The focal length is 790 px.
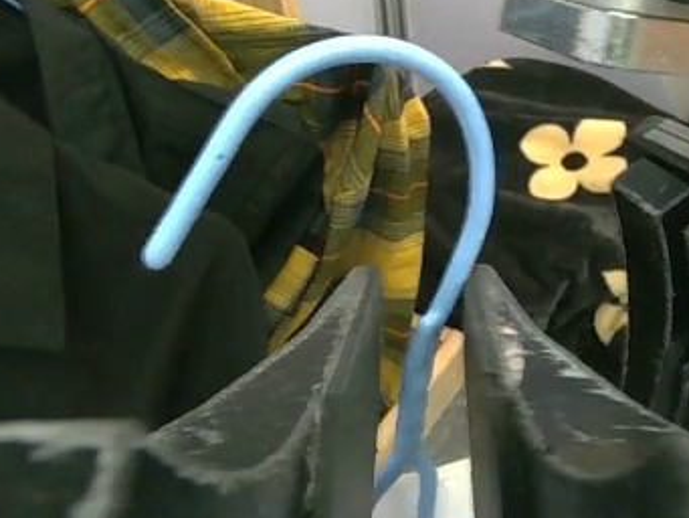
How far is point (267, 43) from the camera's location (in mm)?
404

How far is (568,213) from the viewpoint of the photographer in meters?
0.672

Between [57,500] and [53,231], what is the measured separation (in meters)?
0.334

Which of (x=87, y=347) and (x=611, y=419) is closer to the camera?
(x=611, y=419)

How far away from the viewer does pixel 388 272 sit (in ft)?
1.761

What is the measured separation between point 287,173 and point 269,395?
34.4 centimetres

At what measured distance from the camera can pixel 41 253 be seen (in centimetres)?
34.9

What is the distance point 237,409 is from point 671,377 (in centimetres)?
11.8

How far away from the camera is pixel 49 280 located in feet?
1.149

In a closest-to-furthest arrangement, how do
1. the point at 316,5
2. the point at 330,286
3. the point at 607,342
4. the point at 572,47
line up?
the point at 572,47 < the point at 330,286 < the point at 607,342 < the point at 316,5

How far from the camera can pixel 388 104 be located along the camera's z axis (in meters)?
0.421

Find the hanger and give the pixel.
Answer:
[479, 203]

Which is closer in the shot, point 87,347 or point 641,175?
point 641,175

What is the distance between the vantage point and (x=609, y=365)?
66.7cm

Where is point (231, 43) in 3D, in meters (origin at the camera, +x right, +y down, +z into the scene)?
(-0.058, -0.111, 0.406)

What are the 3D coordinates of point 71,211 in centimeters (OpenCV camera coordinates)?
(-11.7, -2.1, 35.5)

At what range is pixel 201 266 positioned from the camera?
0.367 m

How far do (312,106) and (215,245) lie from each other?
103 mm
